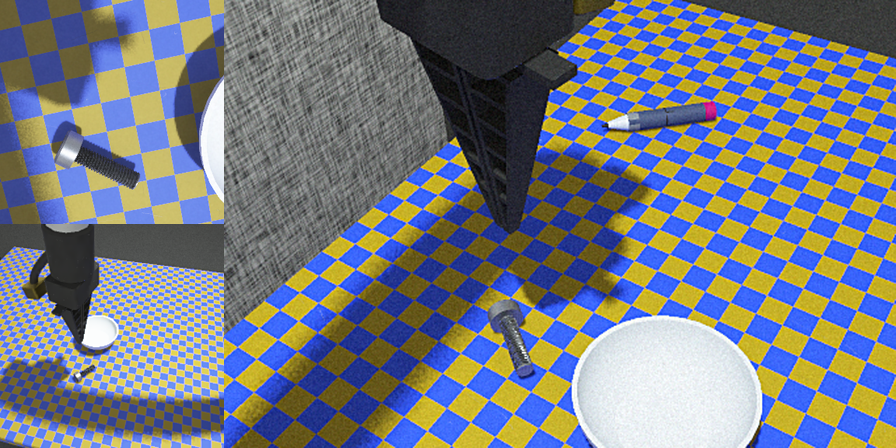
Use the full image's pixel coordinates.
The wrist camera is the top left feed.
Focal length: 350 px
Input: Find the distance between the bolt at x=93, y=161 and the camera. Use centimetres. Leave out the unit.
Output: 21.4
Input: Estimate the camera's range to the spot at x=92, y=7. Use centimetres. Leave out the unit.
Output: 21.5
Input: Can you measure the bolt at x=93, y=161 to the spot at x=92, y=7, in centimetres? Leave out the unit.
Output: 9.3
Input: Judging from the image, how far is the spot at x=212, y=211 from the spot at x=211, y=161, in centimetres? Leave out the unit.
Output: 4.9
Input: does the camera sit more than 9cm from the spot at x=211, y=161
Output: yes
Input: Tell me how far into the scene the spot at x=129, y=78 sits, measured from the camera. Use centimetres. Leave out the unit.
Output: 22.3
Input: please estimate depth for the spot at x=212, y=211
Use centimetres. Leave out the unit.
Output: 24.1
